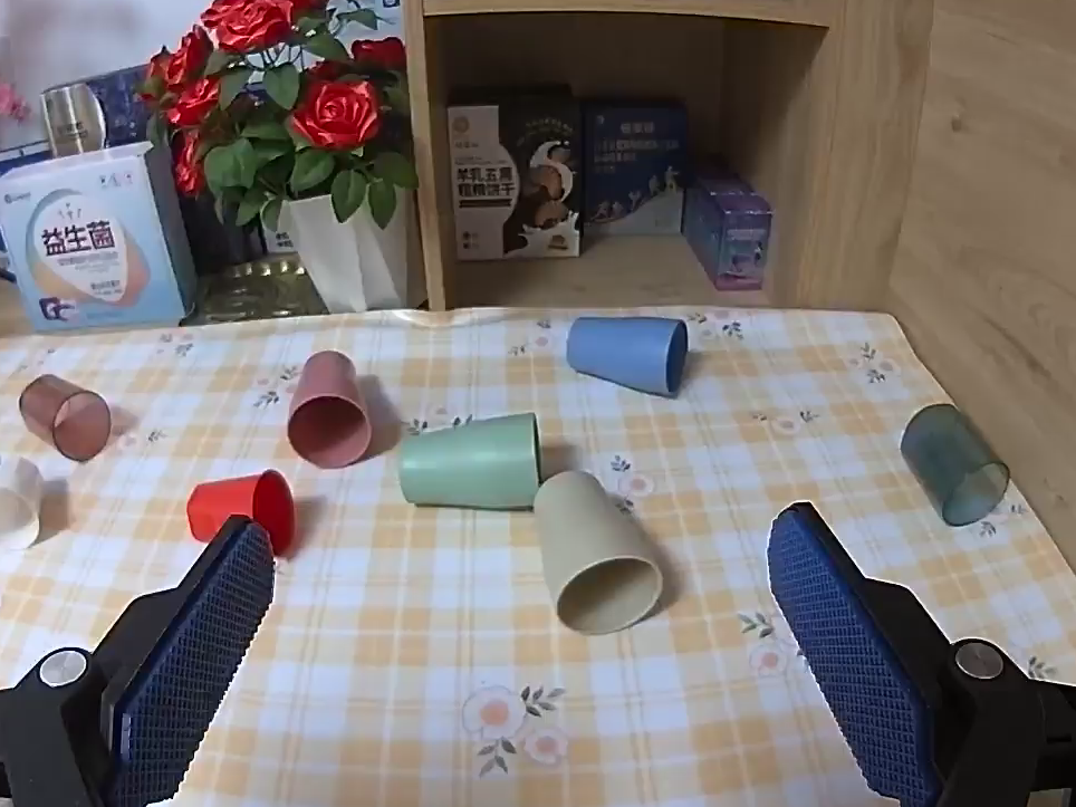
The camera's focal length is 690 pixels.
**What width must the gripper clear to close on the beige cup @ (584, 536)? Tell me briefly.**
The beige cup @ (584, 536) is roughly 6.7 centimetres across.

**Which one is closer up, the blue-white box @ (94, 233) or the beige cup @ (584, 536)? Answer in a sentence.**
Out of the blue-white box @ (94, 233) and the beige cup @ (584, 536), closest to the camera is the beige cup.

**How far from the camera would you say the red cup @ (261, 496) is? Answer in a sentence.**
The z-distance from the camera to the red cup @ (261, 496) is 48.1 centimetres.

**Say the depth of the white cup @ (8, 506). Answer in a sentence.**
The white cup @ (8, 506) appears at a camera distance of 46.2 centimetres.

